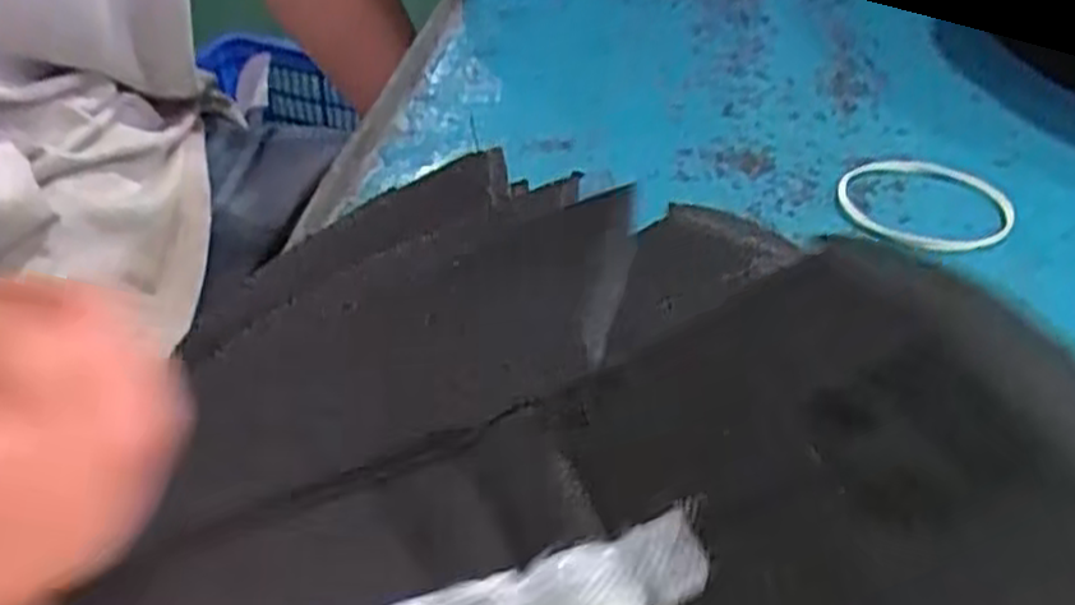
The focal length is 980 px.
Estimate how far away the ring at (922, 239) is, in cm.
36.0
